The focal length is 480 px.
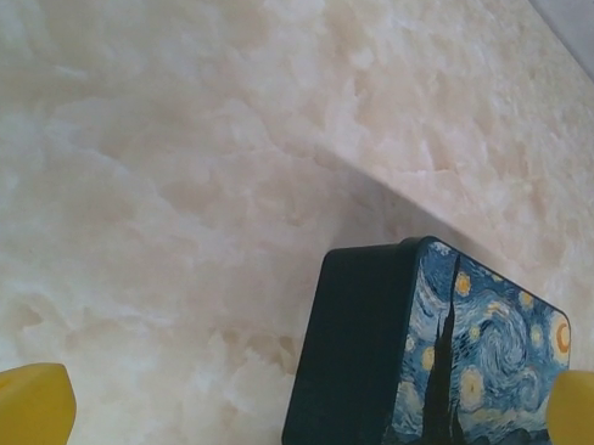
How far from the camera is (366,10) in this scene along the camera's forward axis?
345mm

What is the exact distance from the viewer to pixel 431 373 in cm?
23.2

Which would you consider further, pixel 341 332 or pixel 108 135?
pixel 341 332

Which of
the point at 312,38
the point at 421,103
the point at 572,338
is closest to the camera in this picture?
the point at 312,38

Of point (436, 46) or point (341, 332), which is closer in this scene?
point (341, 332)

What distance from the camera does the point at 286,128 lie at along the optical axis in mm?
289

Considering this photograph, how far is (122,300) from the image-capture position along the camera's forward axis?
8.66 inches

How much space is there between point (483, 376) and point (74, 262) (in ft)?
0.706

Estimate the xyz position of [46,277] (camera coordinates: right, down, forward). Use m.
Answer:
(-0.105, 0.023, 0.202)

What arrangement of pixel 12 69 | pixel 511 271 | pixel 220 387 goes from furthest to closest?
pixel 511 271
pixel 220 387
pixel 12 69

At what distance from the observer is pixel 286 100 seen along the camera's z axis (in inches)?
11.46

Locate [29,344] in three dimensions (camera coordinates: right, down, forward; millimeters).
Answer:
(-108, 50, 196)

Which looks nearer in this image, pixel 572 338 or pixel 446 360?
pixel 446 360

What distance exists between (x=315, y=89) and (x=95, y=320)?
18.9 centimetres

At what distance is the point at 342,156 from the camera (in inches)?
12.41

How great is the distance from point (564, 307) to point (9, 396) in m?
0.528

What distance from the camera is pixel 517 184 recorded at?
0.456 m

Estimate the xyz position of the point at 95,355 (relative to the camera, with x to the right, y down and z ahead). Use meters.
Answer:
(-0.088, 0.058, 0.211)

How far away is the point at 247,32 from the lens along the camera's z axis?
279 millimetres

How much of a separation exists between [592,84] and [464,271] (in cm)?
49.8

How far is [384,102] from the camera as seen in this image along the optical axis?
34.6cm

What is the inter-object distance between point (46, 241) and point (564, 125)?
0.542 metres

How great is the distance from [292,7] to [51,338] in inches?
9.17
